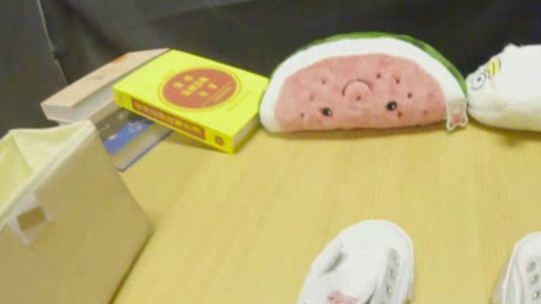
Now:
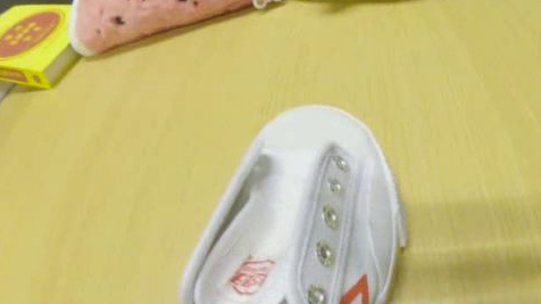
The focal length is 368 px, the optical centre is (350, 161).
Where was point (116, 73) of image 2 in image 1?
[309, 158]
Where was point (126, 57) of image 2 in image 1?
[319, 145]
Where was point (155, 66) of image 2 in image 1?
[363, 165]
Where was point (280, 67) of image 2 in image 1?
[489, 192]
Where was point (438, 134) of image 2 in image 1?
out of view
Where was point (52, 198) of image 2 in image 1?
[280, 273]
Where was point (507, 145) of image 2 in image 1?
out of view
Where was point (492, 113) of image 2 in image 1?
out of view
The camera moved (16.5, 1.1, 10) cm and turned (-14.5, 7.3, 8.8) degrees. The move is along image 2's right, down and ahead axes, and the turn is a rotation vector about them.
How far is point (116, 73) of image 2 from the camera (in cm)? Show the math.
In image 1: (309, 158)
Lens distortion: too large to triangulate
Depth by eye ≈ 36.0 cm
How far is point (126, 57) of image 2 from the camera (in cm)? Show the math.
In image 1: (319, 145)
Lens distortion: too large to triangulate
Depth by eye ≈ 38.4 cm
